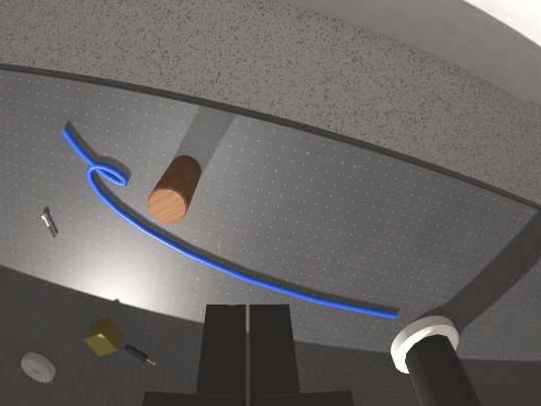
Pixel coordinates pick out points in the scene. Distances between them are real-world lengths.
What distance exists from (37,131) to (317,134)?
0.26 metres

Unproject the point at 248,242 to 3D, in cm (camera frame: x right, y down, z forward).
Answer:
(-2.2, 3.8, 35.7)

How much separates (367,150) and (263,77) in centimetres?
91.6

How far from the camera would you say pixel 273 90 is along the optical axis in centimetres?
117.8

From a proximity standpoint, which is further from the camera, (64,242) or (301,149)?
(64,242)

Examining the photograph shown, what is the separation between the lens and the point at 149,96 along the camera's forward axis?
0.29 meters

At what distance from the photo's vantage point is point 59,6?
3.287 feet

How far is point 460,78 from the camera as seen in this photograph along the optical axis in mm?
1172

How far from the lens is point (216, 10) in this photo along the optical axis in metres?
1.06

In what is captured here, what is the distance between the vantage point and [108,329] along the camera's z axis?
14.94 inches

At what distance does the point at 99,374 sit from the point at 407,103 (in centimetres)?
120.6

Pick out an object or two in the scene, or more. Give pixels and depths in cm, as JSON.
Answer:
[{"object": "gear", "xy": [38, 367], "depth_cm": 41.9}, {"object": "bolt", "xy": [48, 224], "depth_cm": 33.5}, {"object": "block", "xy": [104, 336], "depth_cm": 36.8}, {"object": "cylinder", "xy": [175, 190], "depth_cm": 25.0}, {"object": "plug", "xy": [138, 354], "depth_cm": 41.0}]

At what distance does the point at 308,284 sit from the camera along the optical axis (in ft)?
1.25

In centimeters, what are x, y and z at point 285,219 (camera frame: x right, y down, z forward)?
(1.4, 1.6, 34.9)

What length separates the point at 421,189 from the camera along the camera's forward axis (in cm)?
34.2

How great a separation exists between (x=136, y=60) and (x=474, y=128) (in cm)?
124.6
